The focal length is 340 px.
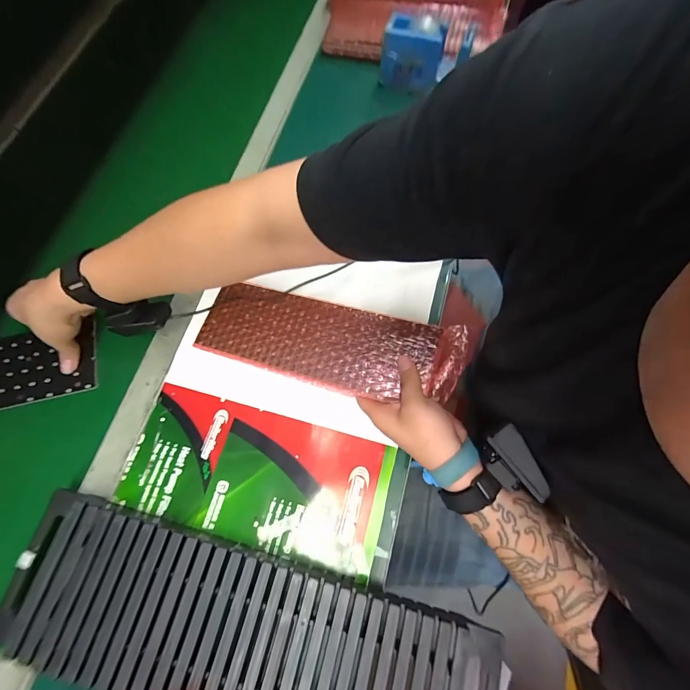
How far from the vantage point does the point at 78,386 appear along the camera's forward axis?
0.428 meters

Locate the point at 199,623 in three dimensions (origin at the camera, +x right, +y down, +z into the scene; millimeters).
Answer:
(-134, 255, 315)

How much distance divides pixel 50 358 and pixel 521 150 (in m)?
0.549

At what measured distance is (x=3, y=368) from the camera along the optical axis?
1.440 ft

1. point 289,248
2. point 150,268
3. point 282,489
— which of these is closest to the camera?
point 289,248

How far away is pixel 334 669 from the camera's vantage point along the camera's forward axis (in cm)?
30.6

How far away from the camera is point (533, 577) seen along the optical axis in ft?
1.037

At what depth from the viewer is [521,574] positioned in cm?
32.1

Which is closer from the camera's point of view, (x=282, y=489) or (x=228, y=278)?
(x=228, y=278)

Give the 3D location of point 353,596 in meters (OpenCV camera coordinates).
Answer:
(0.008, 0.234, 0.319)

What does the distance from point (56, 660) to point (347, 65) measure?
0.856 m

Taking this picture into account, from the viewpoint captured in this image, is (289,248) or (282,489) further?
(282,489)

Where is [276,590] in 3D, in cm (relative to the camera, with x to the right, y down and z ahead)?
(-6.4, 23.2, 32.4)

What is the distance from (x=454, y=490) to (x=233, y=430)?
0.813ft

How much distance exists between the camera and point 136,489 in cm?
37.9

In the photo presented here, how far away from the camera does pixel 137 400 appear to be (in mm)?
409

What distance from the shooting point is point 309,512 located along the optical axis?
0.366 meters

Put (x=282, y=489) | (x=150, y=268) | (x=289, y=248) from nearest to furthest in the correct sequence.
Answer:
(x=289, y=248) < (x=150, y=268) < (x=282, y=489)

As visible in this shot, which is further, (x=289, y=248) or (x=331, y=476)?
(x=331, y=476)

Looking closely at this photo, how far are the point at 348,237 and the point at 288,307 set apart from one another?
0.591 feet

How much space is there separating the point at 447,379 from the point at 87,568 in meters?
0.405

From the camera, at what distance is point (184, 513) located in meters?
0.372

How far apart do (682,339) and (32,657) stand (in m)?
0.506
